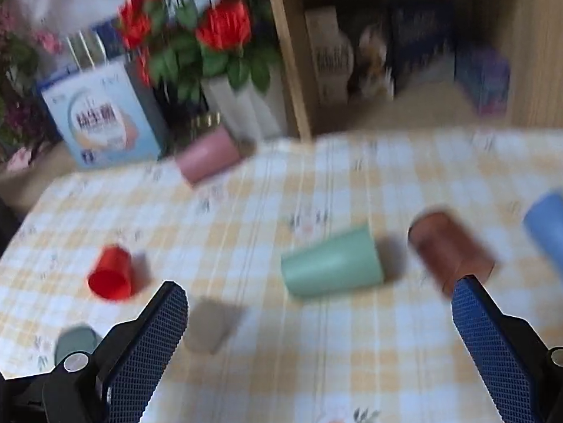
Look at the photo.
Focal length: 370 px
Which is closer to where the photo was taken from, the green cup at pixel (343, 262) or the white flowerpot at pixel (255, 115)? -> That's the green cup.
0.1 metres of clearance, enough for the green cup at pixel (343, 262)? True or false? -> True.
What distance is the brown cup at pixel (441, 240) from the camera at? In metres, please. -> Its depth is about 0.38 metres.
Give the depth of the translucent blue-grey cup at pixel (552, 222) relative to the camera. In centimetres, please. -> About 37 centimetres from the camera.
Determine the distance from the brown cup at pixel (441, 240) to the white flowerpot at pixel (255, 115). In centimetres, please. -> About 40 centimetres.
